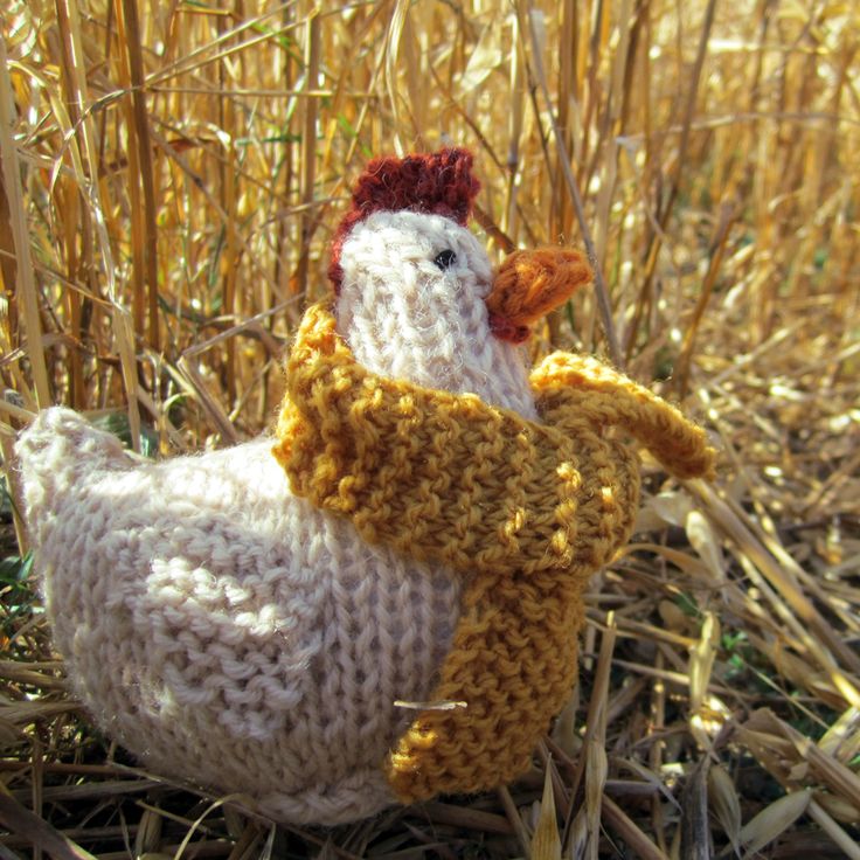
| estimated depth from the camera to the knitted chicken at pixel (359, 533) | 9.6 inches. |
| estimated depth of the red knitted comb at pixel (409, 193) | 10.2 inches. |
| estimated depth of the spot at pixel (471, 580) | 9.7 inches. |
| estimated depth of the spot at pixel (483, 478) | 9.5 inches. |
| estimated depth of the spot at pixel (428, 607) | 9.6 inches. |
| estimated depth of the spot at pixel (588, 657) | 13.0 inches. |
